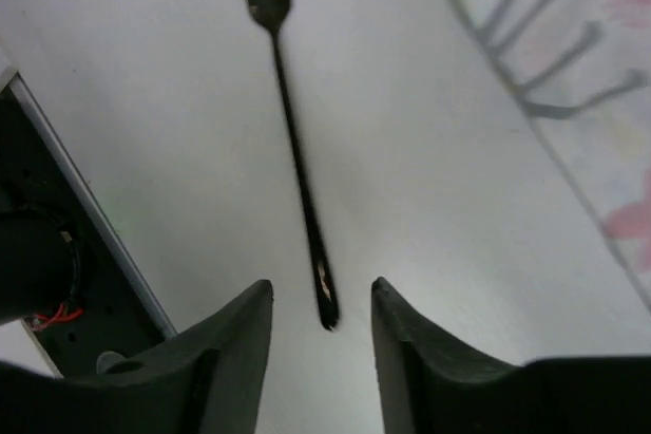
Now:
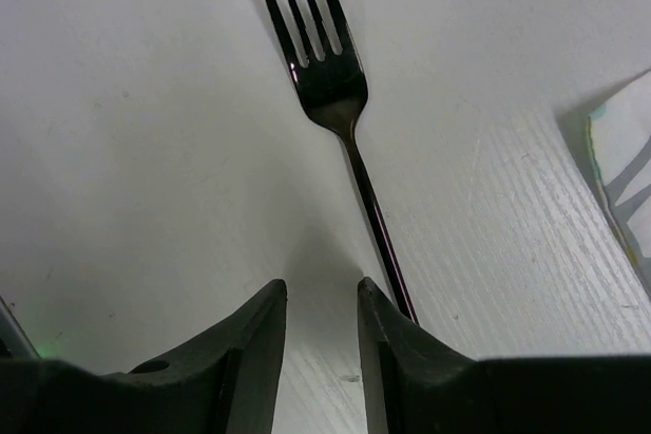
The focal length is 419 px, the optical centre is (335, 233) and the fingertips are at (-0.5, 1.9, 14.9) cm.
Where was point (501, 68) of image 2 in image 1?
out of view
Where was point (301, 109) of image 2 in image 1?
[247, 10]
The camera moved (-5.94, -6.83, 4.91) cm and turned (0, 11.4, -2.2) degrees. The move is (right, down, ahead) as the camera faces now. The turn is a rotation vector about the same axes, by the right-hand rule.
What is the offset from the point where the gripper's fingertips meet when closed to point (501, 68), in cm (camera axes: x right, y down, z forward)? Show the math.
Match in image 1: out of view, so can't triangulate
Depth ≈ 13.2 cm
Right of the camera = (x - centre x) * depth / focal length = (501 - 335) * 13.2 / 419 = 5.2 cm
Down from the camera = (y - centre y) * depth / focal length = (68 - 233) * 13.2 / 419 = -5.2 cm
Offset = (right, down, depth) - fingertips = (5.2, -5.2, 13.2) - (-0.5, 1.9, 14.9) = (5.7, -7.1, -1.7) cm
If I closed now, would that point be between the fingertips? no
